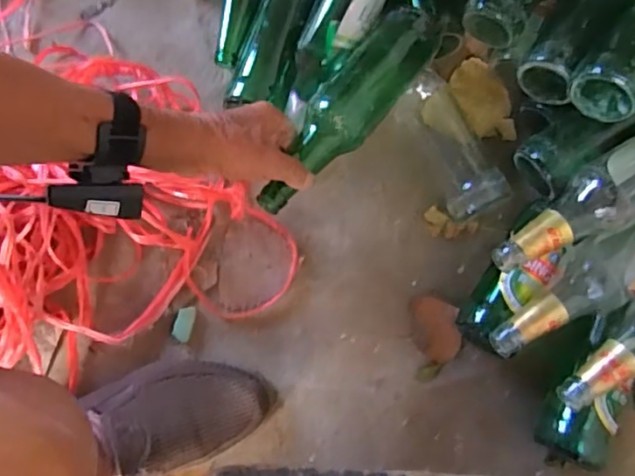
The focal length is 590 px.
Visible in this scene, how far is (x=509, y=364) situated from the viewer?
25.53 inches

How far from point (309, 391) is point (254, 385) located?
0.207 feet

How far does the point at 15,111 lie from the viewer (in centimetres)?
37.0

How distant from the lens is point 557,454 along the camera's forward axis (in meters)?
0.608

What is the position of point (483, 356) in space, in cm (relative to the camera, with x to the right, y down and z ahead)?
(18.2, 13.0, 65.6)

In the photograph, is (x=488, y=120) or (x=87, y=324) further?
(x=488, y=120)

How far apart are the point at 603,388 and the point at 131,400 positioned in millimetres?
440

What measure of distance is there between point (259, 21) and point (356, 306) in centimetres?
35.1

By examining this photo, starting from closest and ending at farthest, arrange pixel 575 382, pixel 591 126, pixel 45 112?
pixel 45 112 → pixel 575 382 → pixel 591 126

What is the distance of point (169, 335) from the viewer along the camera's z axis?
2.123ft

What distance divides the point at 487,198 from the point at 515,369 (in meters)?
0.187

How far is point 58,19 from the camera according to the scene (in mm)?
733

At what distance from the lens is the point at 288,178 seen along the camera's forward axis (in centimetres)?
54.0

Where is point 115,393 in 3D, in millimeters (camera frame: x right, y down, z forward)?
(-199, 153, 592)

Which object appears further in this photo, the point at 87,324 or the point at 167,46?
the point at 167,46

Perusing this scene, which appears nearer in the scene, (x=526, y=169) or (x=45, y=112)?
(x=45, y=112)

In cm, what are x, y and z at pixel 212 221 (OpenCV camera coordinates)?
(-11.9, -2.0, 67.4)

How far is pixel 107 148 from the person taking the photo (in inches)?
16.84

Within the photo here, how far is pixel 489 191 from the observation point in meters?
0.631

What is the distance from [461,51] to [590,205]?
28.3 centimetres

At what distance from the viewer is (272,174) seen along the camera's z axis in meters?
0.519

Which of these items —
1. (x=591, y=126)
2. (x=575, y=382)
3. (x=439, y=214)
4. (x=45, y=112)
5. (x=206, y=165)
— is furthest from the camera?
(x=439, y=214)

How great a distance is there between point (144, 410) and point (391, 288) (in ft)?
0.936
